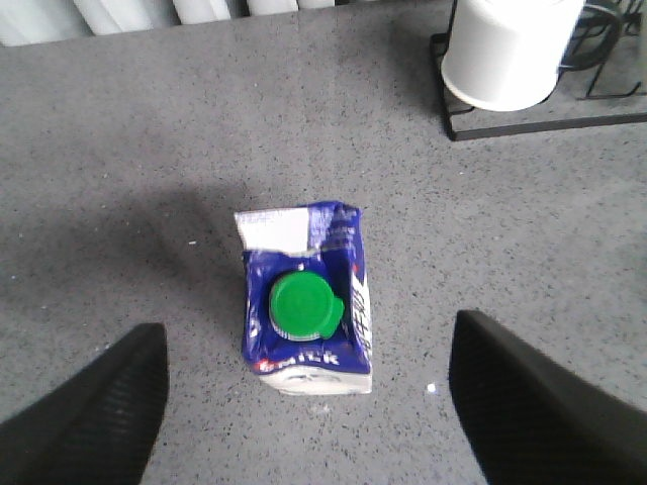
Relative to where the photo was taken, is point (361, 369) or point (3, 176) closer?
point (361, 369)

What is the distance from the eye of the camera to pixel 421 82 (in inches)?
20.79

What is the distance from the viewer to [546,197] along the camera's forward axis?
0.46 meters

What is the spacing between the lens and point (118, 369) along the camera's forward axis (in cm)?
8.5

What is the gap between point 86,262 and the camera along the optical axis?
1.535ft

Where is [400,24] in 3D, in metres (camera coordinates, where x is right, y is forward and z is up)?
(0.087, 0.565, 0.221)

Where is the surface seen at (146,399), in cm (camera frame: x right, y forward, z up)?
(-3.3, 9.4, -3.4)

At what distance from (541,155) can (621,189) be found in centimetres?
7.6

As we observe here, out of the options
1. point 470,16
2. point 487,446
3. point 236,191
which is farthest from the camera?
point 236,191

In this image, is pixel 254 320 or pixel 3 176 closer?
pixel 254 320

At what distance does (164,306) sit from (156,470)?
0.13 meters

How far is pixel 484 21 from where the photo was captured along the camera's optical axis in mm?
356

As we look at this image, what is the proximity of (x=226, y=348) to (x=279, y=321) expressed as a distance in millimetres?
210

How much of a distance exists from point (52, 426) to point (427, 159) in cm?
45.1

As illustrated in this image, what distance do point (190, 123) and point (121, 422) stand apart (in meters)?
0.47

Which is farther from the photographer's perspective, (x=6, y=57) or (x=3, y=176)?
(x=6, y=57)

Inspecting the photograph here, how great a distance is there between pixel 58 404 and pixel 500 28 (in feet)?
1.18

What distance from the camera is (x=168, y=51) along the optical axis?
571 millimetres

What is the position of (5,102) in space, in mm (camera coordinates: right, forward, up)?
(-355, 556, 131)

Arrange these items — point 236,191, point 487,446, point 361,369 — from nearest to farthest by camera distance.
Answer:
1. point 487,446
2. point 361,369
3. point 236,191

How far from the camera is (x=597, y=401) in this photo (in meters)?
0.07

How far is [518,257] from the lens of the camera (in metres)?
0.44

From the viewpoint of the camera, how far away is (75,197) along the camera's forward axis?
498mm
